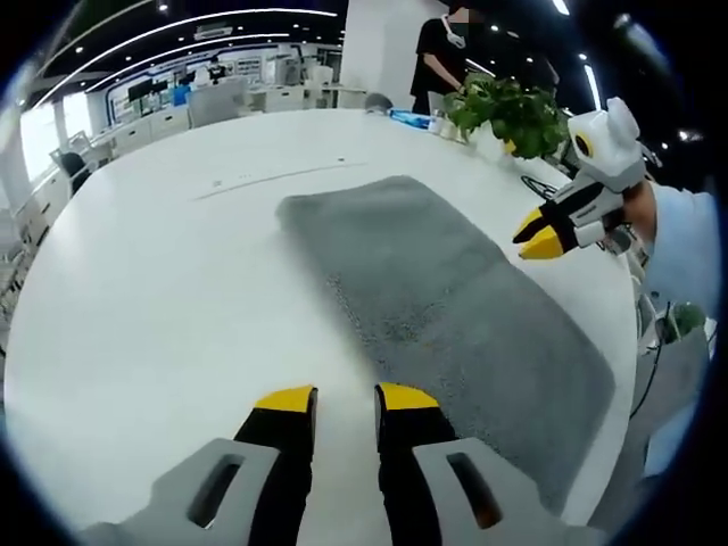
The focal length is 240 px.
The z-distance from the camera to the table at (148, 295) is 0.159 metres.
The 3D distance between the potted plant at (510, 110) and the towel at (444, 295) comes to 0.654 metres.
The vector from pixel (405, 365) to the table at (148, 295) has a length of 0.221 metres.
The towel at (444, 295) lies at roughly 0.173 metres from the camera.
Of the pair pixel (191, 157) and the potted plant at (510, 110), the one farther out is the potted plant at (510, 110).
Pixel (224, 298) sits 0.170 metres from the camera.
